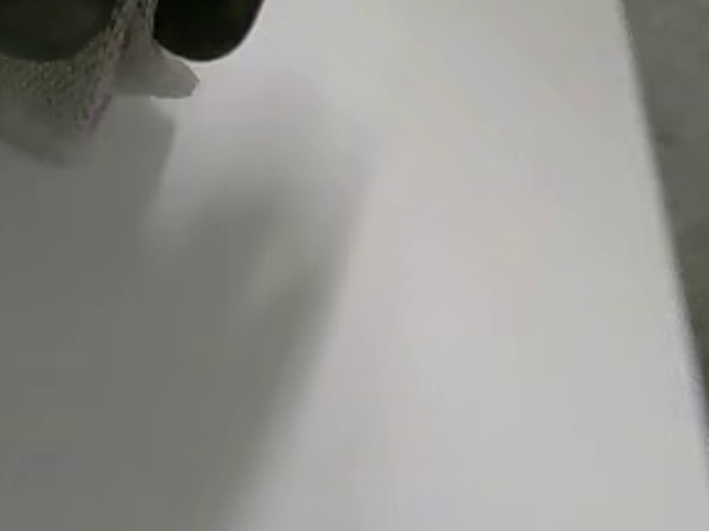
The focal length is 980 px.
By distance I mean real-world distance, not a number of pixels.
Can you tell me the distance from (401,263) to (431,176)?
0.048 meters

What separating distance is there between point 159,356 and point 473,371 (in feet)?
0.310

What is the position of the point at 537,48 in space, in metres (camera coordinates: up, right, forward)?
(0.097, 0.080, 0.444)

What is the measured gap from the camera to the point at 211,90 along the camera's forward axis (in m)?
0.252

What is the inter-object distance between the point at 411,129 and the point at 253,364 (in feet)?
0.433

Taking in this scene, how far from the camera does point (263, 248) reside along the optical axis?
0.227m

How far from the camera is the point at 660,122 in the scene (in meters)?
0.767

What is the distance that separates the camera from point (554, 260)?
0.323 metres

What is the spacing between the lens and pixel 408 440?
0.223 metres

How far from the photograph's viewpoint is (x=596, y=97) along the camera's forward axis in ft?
1.491

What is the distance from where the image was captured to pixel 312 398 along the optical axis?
8.25 inches

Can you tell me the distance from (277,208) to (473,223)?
82 millimetres

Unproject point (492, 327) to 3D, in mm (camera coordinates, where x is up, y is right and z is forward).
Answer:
(-16, 36, 274)

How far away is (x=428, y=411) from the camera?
0.767ft

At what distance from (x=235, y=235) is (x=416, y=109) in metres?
0.121

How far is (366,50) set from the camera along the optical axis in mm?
329

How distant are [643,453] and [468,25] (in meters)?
0.192

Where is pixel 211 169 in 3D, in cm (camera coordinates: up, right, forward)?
(2.3, -3.4, 23.1)
